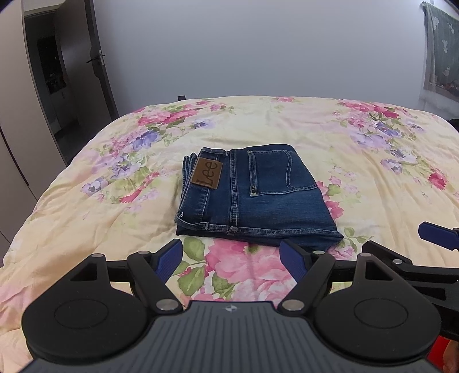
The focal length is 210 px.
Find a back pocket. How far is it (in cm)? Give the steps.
Pixel: (276, 171)
Edges: (249, 173), (308, 170)
Span in pixels = √((308 - 249)² + (173 - 170)²) = 59 px
True span ≈ 12.1 cm
Distance from the camera = focal length · true span / span in pixels = 210 · 12.1 / 59 = 43.1 cm
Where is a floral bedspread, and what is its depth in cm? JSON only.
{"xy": [383, 165], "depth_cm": 43.8}
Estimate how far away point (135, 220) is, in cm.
36.1
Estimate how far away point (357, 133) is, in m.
0.552
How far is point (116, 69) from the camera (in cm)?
179.5
